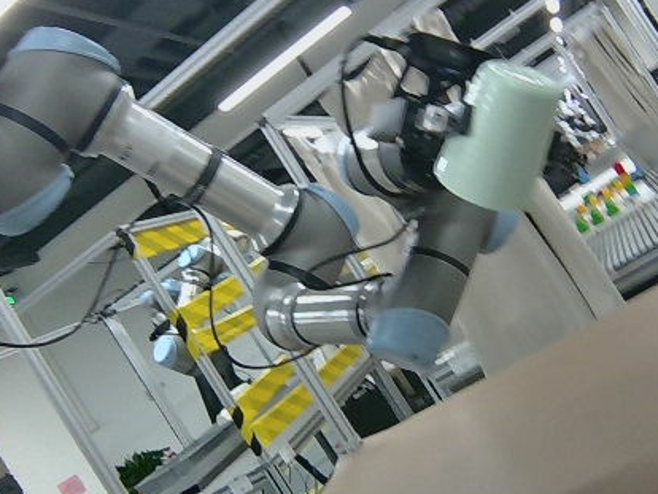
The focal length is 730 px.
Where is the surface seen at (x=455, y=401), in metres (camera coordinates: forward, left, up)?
(1.524, -0.264, -0.323)

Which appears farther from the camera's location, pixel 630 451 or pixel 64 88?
pixel 64 88

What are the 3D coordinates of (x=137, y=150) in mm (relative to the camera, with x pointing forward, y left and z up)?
(997, 255, 129)

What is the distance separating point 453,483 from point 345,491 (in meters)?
0.383

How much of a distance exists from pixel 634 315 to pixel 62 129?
0.992m

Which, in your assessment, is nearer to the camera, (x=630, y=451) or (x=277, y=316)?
(x=630, y=451)

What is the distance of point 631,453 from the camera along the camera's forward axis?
2.608ft

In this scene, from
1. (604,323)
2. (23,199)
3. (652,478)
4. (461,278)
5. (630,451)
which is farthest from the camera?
(604,323)

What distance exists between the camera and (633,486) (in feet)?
2.368

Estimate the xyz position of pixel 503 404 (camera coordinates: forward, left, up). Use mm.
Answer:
(1293, -310, -280)

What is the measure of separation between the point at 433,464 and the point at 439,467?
0.123 ft

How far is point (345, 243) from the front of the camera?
100.3cm

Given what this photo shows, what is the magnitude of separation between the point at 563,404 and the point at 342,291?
0.476 metres

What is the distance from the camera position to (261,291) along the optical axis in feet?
3.138

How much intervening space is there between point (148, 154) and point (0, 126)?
0.184 m

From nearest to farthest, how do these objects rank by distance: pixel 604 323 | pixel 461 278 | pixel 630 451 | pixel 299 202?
1. pixel 461 278
2. pixel 630 451
3. pixel 299 202
4. pixel 604 323

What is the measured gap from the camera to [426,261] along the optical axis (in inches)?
26.08

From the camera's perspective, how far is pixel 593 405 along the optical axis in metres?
1.004

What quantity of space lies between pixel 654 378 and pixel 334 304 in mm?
466

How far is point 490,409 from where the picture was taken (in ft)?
4.298

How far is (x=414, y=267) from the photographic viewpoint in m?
0.667

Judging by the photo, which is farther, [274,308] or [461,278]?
[274,308]

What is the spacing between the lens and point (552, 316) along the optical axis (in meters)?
1.975
